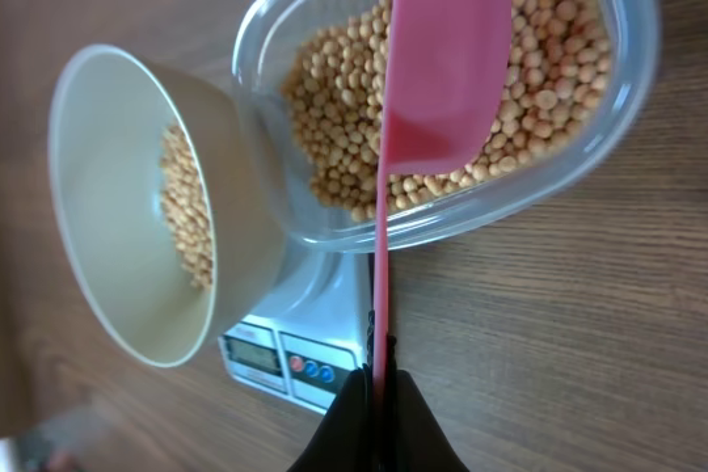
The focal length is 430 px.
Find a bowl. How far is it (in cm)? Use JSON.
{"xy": [121, 96], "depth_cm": 24.2}
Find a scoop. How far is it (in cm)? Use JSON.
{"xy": [451, 33], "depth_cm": 11.3}
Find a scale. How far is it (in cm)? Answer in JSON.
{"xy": [294, 348], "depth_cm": 28.9}
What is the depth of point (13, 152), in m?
0.618
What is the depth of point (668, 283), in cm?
17.5
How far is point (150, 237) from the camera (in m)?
0.298
